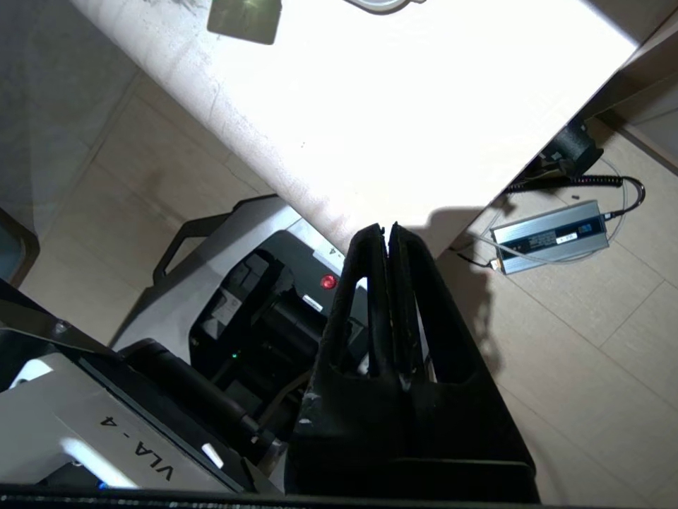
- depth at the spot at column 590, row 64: 26.0 cm
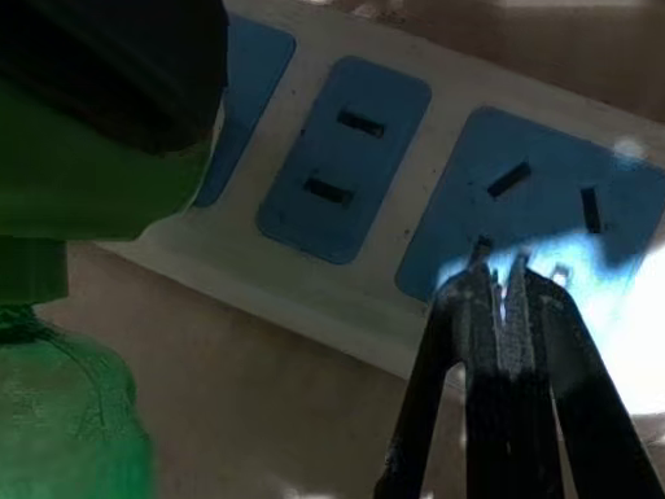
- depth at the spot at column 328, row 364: 14.0 cm
